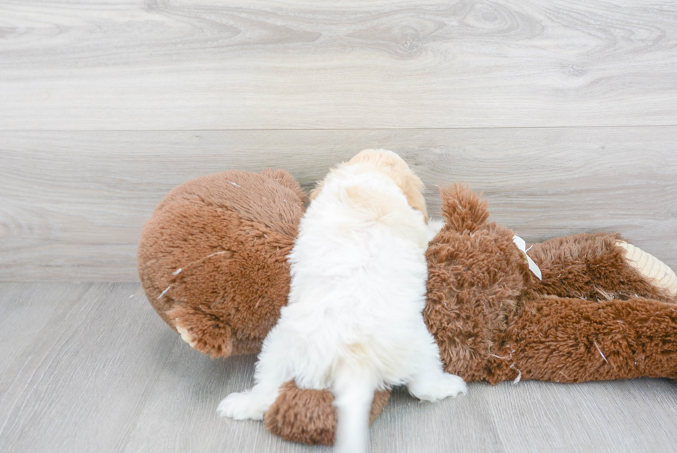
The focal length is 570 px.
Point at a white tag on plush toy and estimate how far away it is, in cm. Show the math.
Location: (529, 260)
Endpoints: (515, 236), (541, 279)
Size in pixels = √((541 - 515)² + (279 - 236)²) = 50 px
Physical size ≈ 4.6 cm
Depth = focal length · physical size / size in pixels = 570 · 4.6 / 50 = 52.4 cm
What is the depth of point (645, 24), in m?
0.541
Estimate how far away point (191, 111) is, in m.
0.574
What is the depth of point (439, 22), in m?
0.542
